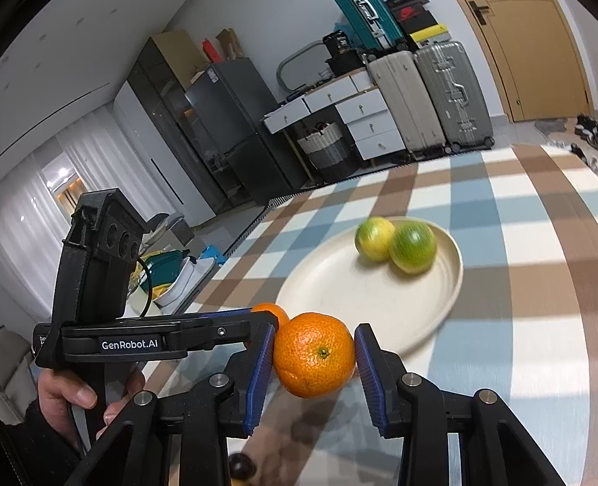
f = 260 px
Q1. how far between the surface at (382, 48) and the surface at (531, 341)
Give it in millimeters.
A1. They're about 1869 mm apart.

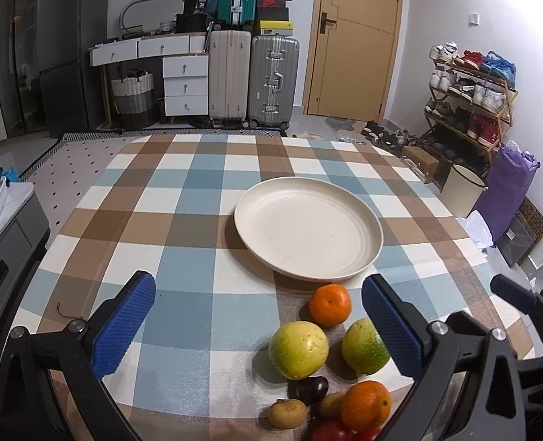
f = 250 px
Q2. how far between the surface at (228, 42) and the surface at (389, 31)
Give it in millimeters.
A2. They're about 1734 mm apart.

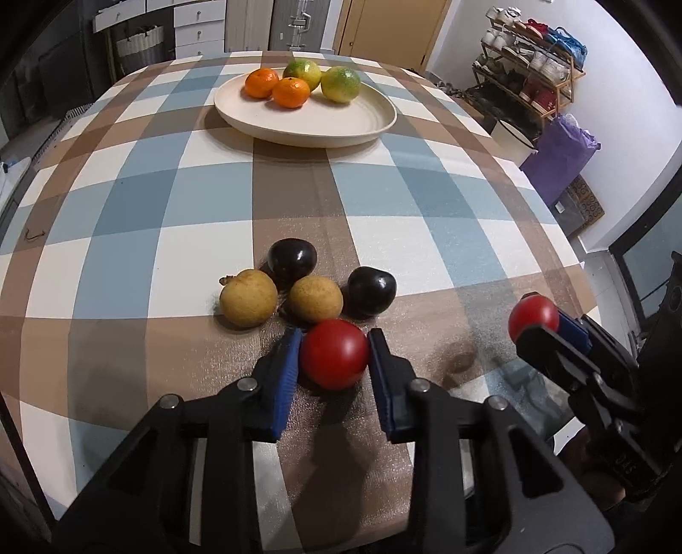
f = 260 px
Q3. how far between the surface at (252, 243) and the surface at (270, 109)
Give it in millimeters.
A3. They're about 184 mm apart.

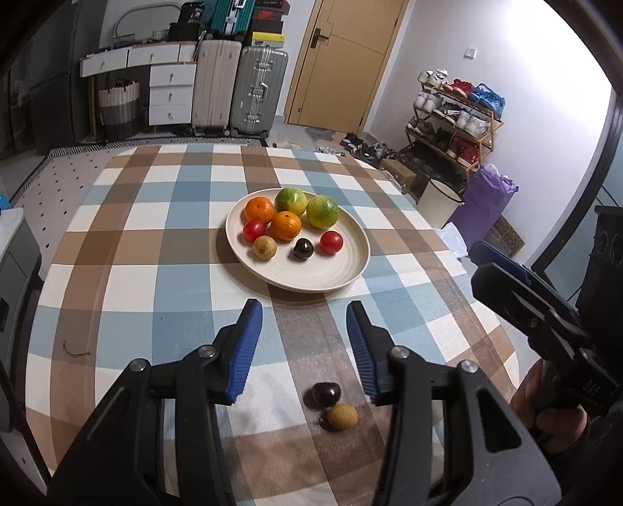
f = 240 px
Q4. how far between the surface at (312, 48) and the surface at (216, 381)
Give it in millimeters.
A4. They're about 2548 mm apart.

